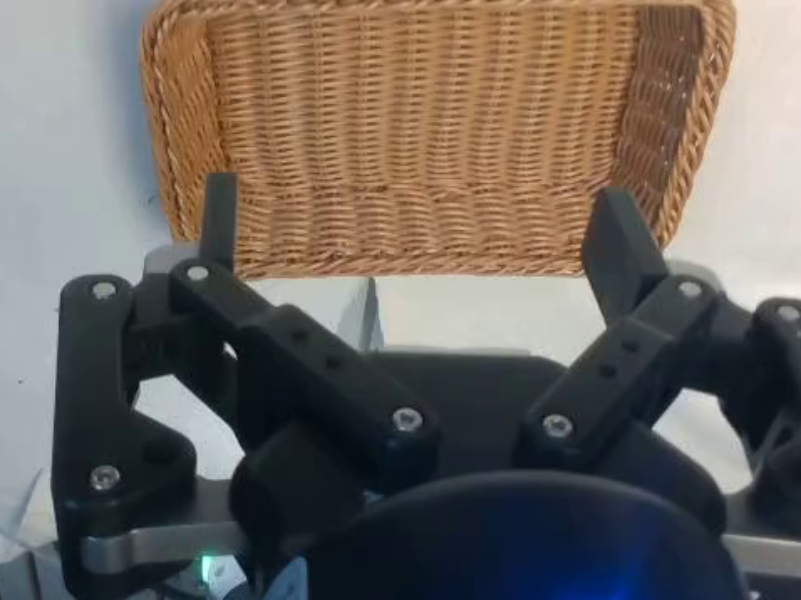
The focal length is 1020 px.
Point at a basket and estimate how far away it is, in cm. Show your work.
Pixel: (438, 111)
Edges: (152, 126), (713, 119)
Span in the image = √((713 - 152)² + (126 - 119)²) = 561 px
True span ≈ 29.5 cm
Distance from the camera = focal length × true span / span in the image = 1020 × 29.5 / 561 = 53.6 cm
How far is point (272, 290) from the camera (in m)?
0.706
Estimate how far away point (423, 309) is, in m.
0.718
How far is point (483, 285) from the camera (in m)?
0.703
